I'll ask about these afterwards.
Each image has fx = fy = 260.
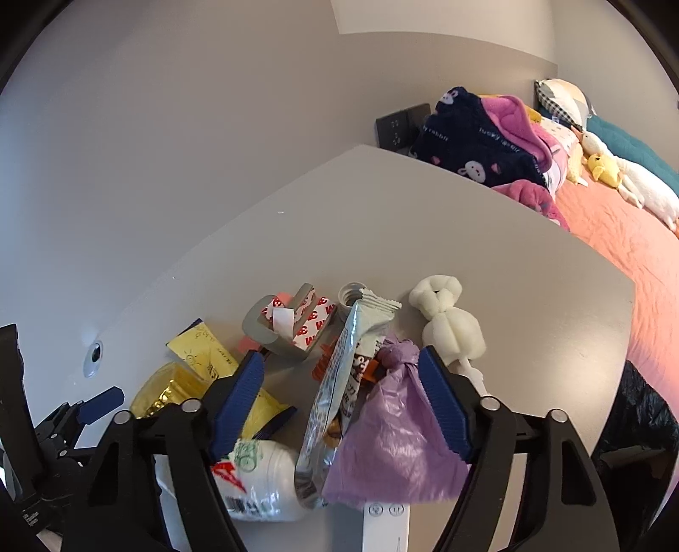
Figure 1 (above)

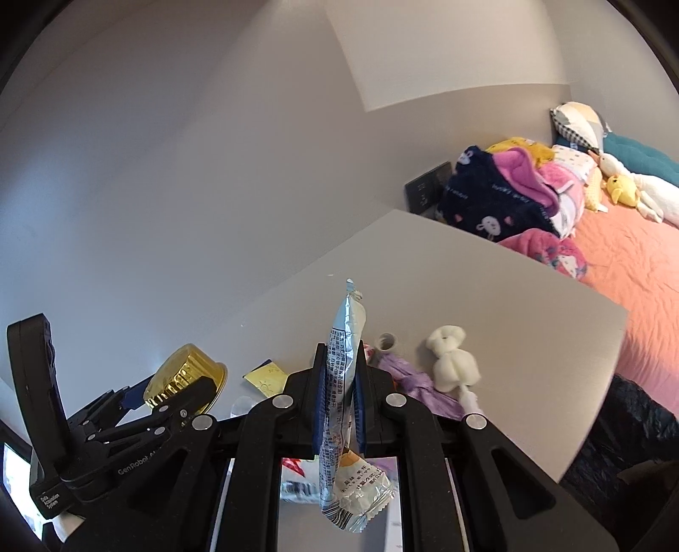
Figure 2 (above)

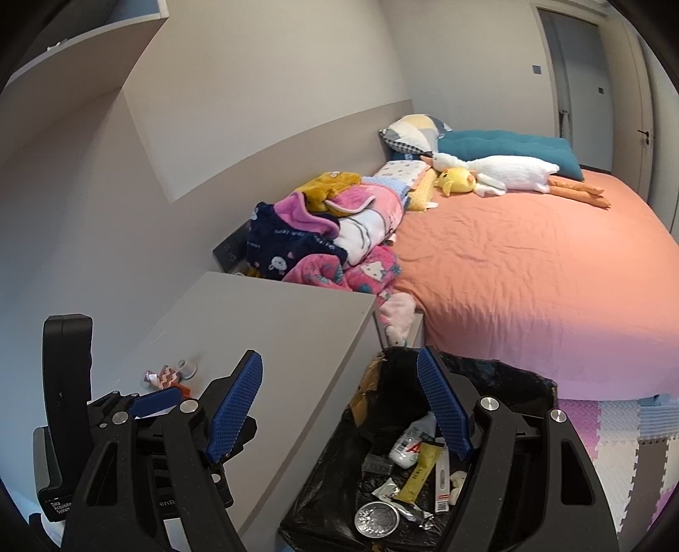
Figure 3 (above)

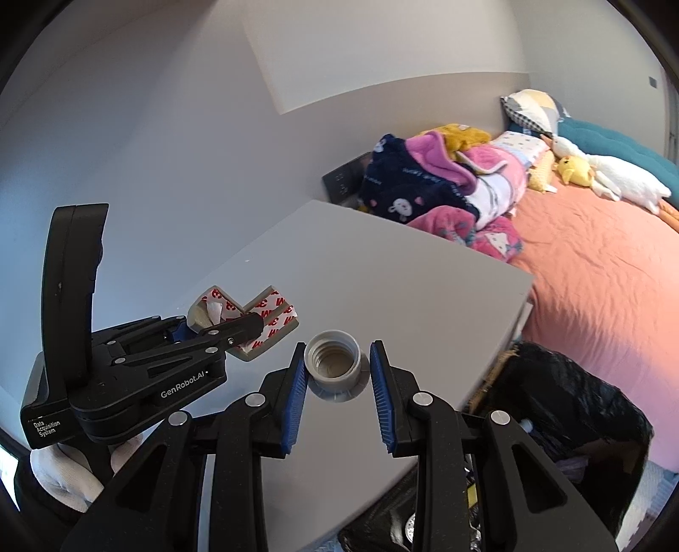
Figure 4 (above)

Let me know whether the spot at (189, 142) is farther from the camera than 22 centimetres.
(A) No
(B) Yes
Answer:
(B) Yes
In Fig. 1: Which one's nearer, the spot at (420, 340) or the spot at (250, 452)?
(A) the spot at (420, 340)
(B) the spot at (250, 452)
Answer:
(B) the spot at (250, 452)
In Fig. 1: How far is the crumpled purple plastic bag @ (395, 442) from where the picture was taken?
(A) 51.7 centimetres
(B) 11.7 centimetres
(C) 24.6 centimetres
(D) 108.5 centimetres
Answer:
(B) 11.7 centimetres
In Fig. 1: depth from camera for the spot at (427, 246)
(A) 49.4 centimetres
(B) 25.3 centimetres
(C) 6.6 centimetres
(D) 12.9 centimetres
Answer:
(B) 25.3 centimetres
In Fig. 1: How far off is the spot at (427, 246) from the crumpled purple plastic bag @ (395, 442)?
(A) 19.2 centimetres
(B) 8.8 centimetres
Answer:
(A) 19.2 centimetres
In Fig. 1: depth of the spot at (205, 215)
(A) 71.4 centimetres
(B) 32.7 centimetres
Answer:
(B) 32.7 centimetres
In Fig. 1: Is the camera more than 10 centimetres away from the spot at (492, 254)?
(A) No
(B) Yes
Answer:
(B) Yes
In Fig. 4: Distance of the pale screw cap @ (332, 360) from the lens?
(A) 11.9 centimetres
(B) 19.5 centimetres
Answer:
(A) 11.9 centimetres
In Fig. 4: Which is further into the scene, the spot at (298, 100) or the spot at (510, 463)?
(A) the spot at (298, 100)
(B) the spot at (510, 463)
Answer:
(A) the spot at (298, 100)
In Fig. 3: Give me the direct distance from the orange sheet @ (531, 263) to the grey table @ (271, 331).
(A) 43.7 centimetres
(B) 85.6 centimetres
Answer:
(B) 85.6 centimetres
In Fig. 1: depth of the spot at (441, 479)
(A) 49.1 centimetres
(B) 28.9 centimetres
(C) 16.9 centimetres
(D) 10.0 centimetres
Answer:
(D) 10.0 centimetres
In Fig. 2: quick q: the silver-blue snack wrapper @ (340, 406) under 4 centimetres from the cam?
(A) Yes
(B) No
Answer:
(B) No
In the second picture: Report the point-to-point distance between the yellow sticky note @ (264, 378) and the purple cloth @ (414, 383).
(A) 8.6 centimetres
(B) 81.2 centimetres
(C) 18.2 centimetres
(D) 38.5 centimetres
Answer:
(C) 18.2 centimetres
